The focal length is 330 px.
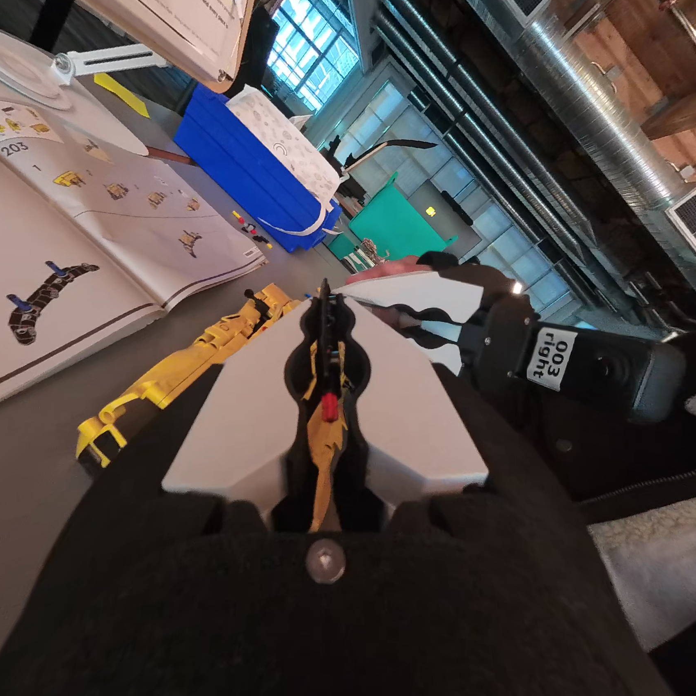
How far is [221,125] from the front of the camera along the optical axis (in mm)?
494

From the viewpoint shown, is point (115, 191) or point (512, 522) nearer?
point (512, 522)

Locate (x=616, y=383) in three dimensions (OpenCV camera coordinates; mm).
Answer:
(142, 18, 185)

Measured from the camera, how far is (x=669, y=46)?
2.838 metres

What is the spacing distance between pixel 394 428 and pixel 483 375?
0.172m

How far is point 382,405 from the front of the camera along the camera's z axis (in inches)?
3.28

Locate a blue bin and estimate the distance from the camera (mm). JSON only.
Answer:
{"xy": [246, 176], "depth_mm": 523}

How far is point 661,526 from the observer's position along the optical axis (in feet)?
0.897

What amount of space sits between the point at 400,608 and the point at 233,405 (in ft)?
0.175

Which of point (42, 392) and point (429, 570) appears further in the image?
point (42, 392)

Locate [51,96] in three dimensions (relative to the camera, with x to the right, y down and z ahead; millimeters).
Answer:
(-299, -253, 305)

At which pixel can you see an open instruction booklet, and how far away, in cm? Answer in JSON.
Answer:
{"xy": [67, 235], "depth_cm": 19.7}

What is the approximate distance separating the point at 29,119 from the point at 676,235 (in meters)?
4.617

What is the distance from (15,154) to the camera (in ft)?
0.684

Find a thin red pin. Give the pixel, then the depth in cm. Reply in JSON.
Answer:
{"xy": [327, 406], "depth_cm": 11.4}

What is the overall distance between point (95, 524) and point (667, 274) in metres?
6.276

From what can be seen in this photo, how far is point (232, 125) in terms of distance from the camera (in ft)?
1.611

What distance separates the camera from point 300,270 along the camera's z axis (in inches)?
22.10

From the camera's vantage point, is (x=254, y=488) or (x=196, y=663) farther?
(x=254, y=488)

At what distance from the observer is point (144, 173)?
14.06 inches
